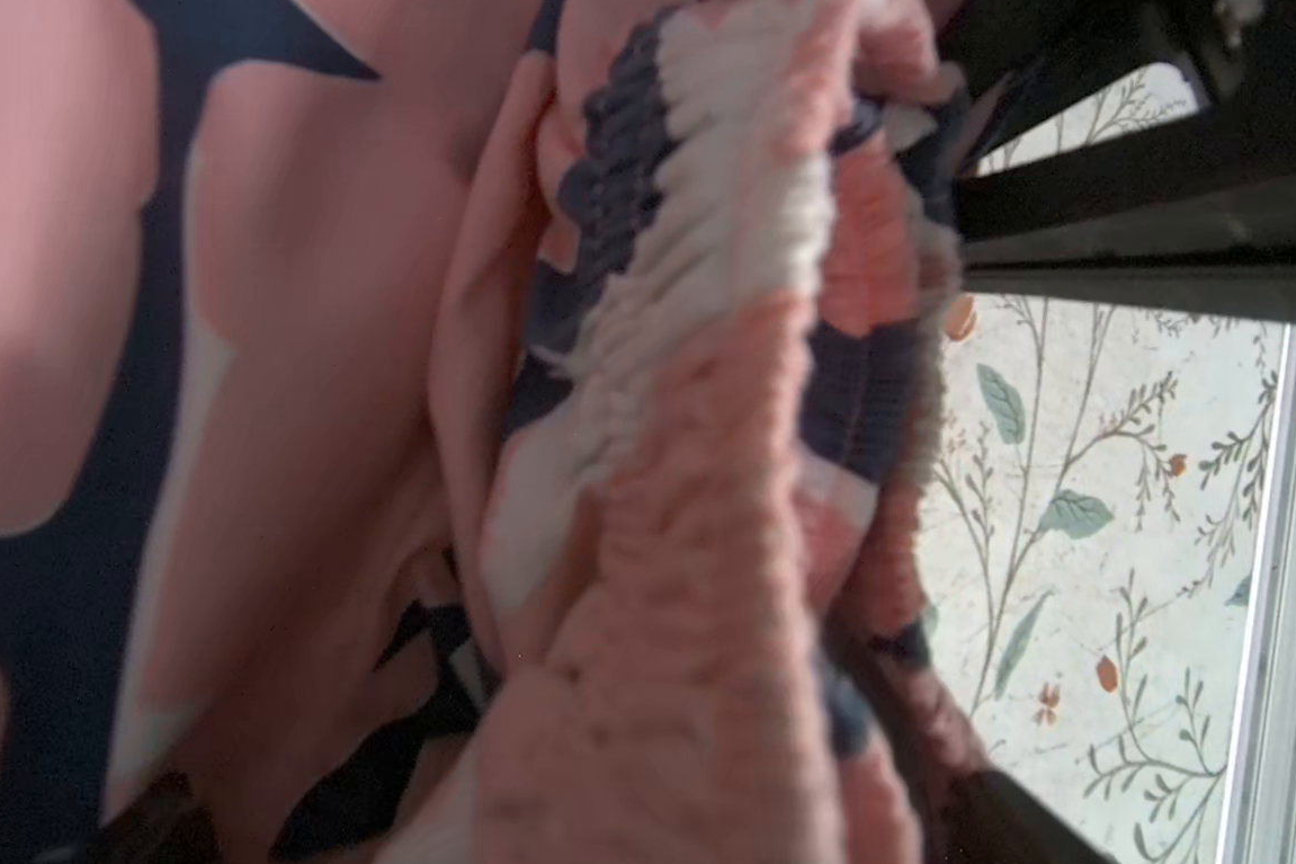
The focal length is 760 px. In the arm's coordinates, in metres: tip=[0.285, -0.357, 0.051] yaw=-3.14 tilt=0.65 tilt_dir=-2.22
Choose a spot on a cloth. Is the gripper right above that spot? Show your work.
Cloth: at (14, 37)
Going straight down, the gripper lands at: (495, 717)
Error right in the image ≈ -0.064 m
Error up in the image ≈ 0.087 m
Image right, in the arm's axes = (cos(yaw), sin(yaw)) = (cos(-3.14), sin(-3.14)) = (-1.000, -0.002)
Image up, in the arm's axes = (-sin(yaw), cos(yaw)) = (0.002, -1.000)
Move = error right * image right + error up * image up = -0.064 * (-1.000, -0.002) + 0.087 * (0.002, -1.000) = (0.064, -0.087) m
Target = tip + move = (0.285, -0.357) + (0.064, -0.087) = (0.349, -0.444) m
Distance to move = sqrt(0.064^2 + (-0.087)^2) = 0.108 m
Lined up (within 0.02 m)? 0.108 >= 0.02, so no
